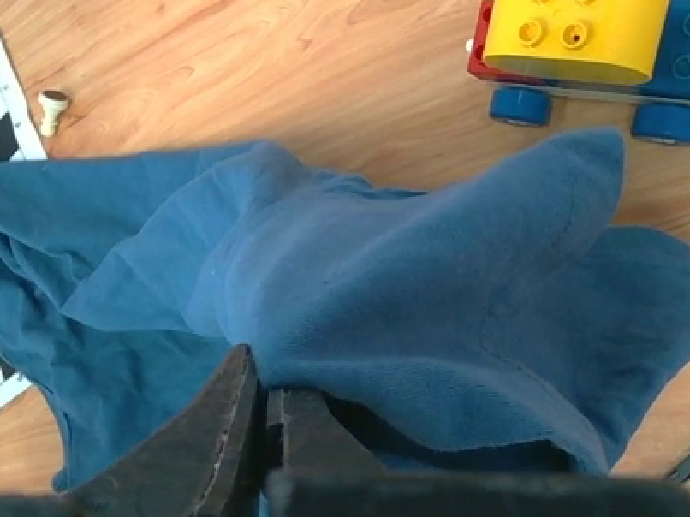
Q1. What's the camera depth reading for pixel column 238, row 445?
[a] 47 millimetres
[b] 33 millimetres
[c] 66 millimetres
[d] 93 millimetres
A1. d

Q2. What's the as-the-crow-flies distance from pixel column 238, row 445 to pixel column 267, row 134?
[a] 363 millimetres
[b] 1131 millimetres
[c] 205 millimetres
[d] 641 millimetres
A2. a

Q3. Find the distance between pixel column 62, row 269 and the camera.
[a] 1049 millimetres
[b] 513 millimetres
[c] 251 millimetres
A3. b

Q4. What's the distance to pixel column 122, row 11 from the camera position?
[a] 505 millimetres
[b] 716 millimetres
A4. a

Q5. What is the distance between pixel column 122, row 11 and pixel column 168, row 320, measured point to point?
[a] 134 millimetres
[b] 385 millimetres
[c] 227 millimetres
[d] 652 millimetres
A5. c

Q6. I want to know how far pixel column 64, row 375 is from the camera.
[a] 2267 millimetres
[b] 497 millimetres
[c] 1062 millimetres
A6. b

